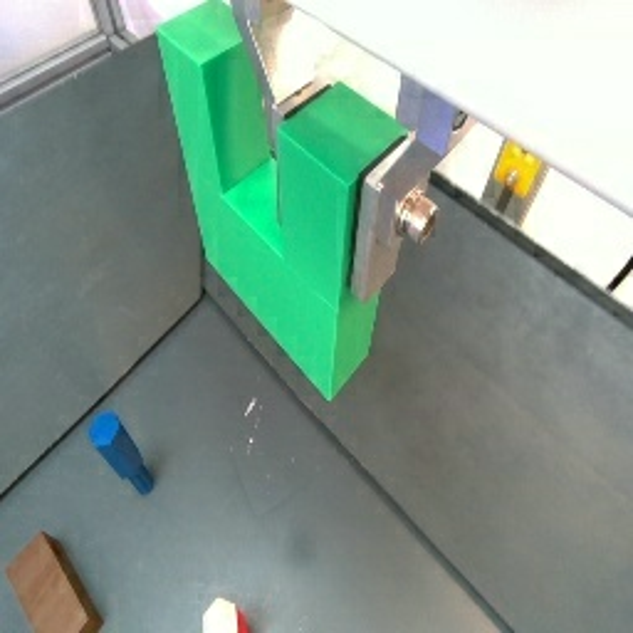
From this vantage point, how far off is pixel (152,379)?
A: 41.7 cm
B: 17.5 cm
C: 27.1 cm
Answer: A
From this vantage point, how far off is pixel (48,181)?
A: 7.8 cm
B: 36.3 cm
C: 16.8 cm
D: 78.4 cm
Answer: B
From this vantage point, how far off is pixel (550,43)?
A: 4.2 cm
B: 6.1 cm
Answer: B
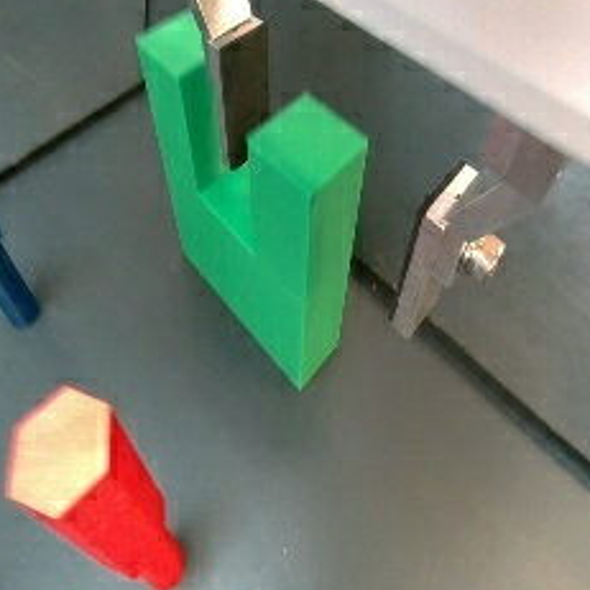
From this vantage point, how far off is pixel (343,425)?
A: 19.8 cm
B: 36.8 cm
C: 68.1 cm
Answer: A
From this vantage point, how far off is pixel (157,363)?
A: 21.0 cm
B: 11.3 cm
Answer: A
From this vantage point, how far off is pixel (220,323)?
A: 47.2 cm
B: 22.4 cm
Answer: B
